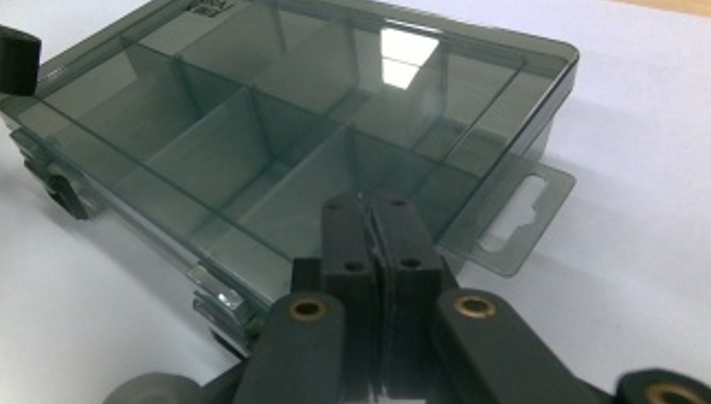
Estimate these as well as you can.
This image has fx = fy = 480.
<question>How far is pixel (587, 97) from where the picture was taken (cm)?</question>
<answer>Roughly 21.9 centimetres.</answer>
<question>Need depth of pixel (635, 350) from the camera. (Unit: cm)</question>
<answer>Roughly 14.2 centimetres.</answer>
<question>how far away is pixel (644, 225) from the camera in this shot
(Unit: cm)</question>
<answer>Roughly 17.1 centimetres.</answer>
<question>distance camera pixel (595, 156)
(Unit: cm)</question>
<answer>Roughly 19.4 centimetres.</answer>
<question>Please report the distance between the lens and pixel (615, 36). (Unit: cm)</question>
<answer>Roughly 24.8 centimetres.</answer>
